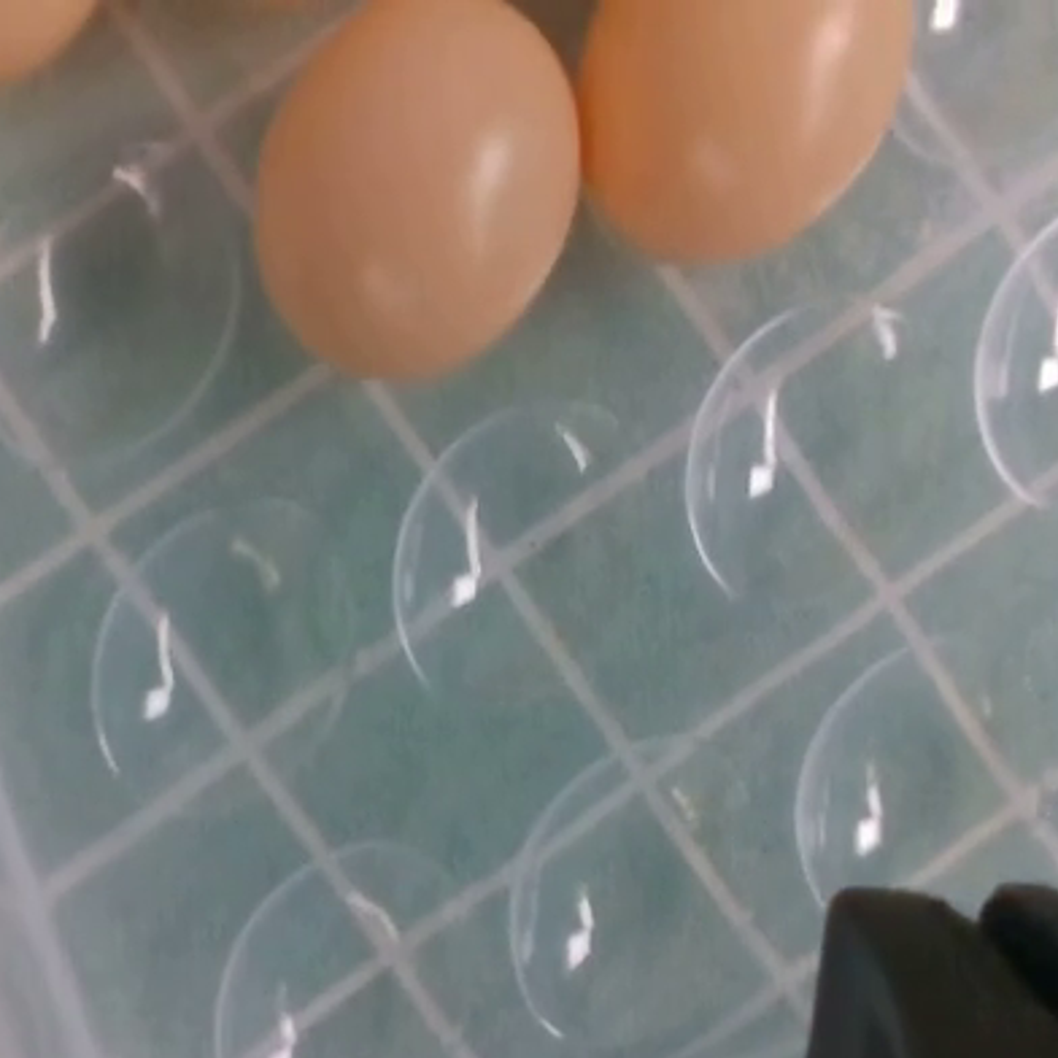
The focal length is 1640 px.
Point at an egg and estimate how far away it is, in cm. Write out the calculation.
Location: (419, 149)
Edge pixels: (257, 190), (578, 190)
Size in the image = 578 − 257 = 321 px
Actual size ≈ 4.6 cm
Distance = focal length × actual size ÷ size in the image = 1640 × 4.6 ÷ 321 = 23.5 cm
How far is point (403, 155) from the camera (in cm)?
22.2
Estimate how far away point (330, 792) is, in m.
0.260
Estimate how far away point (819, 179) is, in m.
0.232
